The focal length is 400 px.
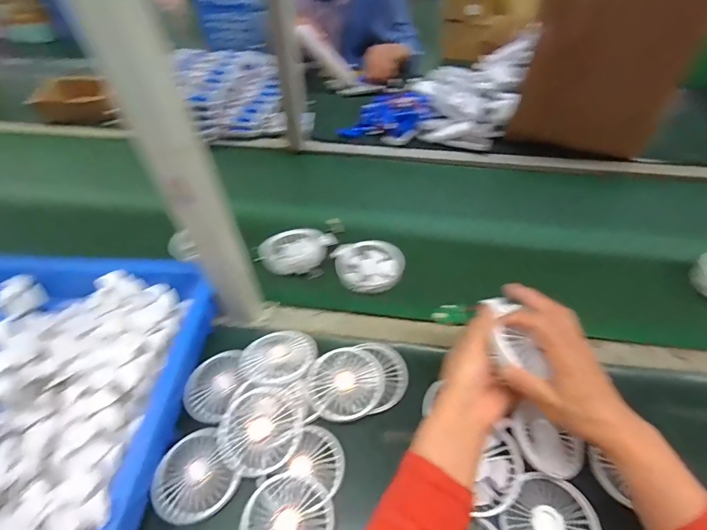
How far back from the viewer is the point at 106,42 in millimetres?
302

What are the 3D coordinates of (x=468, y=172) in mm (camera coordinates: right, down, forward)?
(231, -188, 796)

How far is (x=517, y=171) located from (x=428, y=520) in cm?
65.8

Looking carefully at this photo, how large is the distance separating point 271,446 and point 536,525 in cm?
28.3

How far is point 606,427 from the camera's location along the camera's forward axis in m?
0.342

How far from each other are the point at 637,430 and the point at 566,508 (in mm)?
124

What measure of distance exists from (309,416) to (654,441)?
33.5cm

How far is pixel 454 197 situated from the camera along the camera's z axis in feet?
2.642

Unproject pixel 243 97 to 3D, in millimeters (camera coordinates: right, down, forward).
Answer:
(-259, -395, 950)

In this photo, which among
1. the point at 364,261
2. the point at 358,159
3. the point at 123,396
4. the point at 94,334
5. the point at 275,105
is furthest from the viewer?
the point at 275,105

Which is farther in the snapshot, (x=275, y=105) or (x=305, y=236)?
(x=275, y=105)

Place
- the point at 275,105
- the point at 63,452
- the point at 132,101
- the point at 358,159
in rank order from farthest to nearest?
the point at 275,105 > the point at 358,159 > the point at 63,452 > the point at 132,101

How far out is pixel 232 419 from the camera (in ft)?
1.507

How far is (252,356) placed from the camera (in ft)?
1.659

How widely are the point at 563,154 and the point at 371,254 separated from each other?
450 mm

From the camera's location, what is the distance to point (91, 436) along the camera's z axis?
40.5 cm

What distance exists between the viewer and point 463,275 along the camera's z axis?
0.660m

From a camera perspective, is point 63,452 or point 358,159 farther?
point 358,159

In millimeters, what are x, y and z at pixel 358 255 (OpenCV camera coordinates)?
(8, -15, 624)

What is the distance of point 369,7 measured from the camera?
3.653 feet

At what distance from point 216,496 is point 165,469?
0.066 metres

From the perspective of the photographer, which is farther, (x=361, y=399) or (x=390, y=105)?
(x=390, y=105)

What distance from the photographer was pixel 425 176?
80.3 cm
